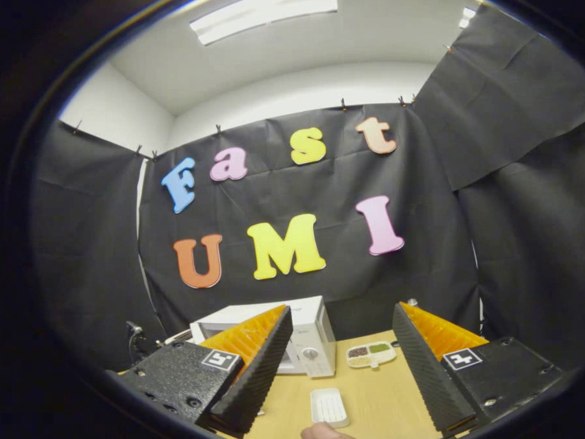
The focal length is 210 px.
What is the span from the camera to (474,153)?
586 mm

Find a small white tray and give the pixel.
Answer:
(328, 405)

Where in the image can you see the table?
(385, 402)

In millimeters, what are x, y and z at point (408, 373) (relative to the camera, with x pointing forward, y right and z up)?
(337, 273, -471)

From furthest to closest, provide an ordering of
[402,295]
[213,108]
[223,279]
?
1. [213,108]
2. [223,279]
3. [402,295]

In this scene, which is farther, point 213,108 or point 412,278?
point 213,108

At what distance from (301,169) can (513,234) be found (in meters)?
1.044

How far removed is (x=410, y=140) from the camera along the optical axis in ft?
3.047

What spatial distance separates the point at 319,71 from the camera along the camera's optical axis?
147.4 cm

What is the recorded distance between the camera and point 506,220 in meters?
0.473

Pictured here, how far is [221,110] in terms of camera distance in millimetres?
1599

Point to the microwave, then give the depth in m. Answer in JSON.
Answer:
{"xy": [315, 338], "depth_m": 0.471}

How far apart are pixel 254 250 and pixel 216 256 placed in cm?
22.0

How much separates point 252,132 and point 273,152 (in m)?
0.241

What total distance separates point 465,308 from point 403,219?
637 mm

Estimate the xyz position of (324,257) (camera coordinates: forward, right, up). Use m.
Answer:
(0.915, 0.143, -0.194)

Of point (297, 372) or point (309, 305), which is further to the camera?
point (309, 305)

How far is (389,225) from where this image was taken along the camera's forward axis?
2.875 feet

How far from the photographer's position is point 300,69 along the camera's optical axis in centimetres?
156.3

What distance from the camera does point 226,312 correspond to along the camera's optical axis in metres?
0.714
